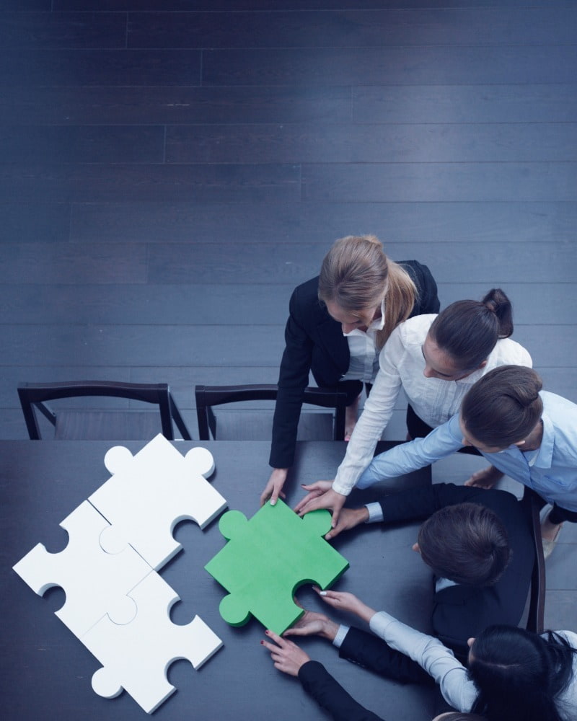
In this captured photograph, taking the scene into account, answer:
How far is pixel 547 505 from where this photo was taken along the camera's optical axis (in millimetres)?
2676

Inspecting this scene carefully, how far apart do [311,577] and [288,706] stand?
0.32m

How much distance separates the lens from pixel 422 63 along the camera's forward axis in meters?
3.36

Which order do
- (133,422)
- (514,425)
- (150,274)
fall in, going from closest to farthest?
(514,425), (133,422), (150,274)

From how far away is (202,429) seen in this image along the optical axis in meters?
2.31

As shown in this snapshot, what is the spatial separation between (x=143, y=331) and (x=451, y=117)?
190 centimetres

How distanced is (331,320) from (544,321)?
1.58 m

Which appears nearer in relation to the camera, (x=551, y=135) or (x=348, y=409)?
(x=348, y=409)

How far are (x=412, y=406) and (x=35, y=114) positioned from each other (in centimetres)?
256

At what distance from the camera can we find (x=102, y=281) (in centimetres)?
315

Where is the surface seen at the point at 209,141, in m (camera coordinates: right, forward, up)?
(-0.41, 3.31, 1.13)

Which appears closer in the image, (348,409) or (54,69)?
(348,409)

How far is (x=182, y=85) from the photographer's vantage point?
3.38m

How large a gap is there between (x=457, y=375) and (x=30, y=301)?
7.32 feet

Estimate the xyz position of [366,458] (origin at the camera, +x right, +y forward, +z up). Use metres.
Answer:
(0.23, 1.87, -0.29)

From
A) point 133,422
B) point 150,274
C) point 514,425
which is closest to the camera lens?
point 514,425

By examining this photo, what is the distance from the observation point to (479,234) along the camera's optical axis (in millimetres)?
3150

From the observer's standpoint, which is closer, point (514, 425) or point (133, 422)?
point (514, 425)

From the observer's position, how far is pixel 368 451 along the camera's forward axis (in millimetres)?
1868

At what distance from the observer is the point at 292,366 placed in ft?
6.65

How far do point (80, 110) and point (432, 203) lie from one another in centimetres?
189

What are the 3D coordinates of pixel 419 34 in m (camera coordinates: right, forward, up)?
(0.69, 3.39, 1.72)

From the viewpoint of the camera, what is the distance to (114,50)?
3.43m
